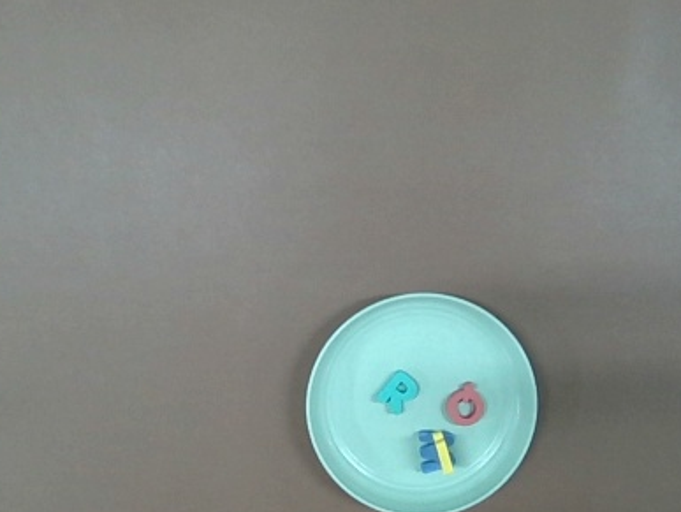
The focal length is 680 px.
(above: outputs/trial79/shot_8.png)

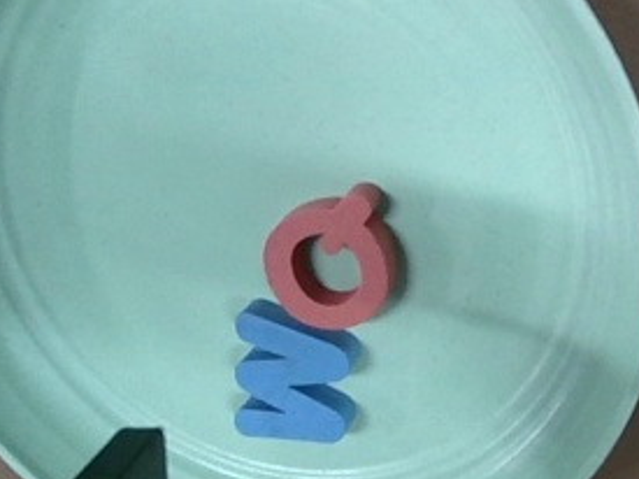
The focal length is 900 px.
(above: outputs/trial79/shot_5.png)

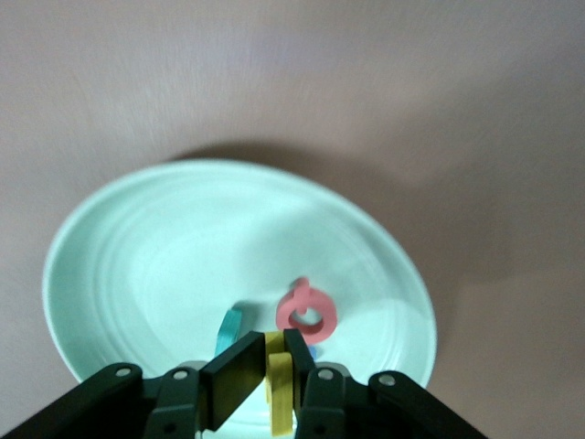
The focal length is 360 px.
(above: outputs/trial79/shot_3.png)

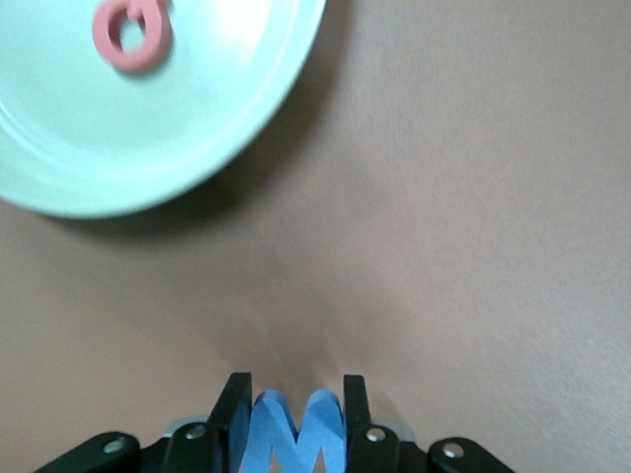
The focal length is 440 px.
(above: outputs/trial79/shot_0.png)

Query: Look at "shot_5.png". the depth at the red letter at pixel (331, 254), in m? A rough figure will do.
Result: That's 0.22 m.
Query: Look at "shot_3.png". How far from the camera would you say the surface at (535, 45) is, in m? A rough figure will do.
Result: Somewhere near 0.13 m.
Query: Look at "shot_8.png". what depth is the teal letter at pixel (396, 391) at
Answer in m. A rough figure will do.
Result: The teal letter at pixel (396, 391) sits about 0.59 m away.
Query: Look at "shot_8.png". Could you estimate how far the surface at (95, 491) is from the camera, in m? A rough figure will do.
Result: It's about 0.61 m away.
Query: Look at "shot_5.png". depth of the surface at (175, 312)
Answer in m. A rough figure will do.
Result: The surface at (175, 312) sits about 0.26 m away.
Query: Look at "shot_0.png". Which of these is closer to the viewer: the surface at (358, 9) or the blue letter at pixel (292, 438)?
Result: It looks like the blue letter at pixel (292, 438) is nearer.
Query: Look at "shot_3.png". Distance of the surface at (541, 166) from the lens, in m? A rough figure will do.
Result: Depth: 0.15 m.
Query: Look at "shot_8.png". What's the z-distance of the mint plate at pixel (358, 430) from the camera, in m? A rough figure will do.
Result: It's 0.60 m away.
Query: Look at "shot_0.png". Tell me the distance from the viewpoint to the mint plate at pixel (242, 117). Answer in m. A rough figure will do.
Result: 0.18 m, roughly.
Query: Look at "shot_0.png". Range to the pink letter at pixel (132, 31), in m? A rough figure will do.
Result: 0.19 m, roughly.
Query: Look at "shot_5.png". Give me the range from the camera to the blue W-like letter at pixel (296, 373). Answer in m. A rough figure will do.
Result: The camera is 0.24 m from the blue W-like letter at pixel (296, 373).
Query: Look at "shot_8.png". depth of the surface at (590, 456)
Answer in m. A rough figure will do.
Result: It's roughly 0.60 m from the lens.
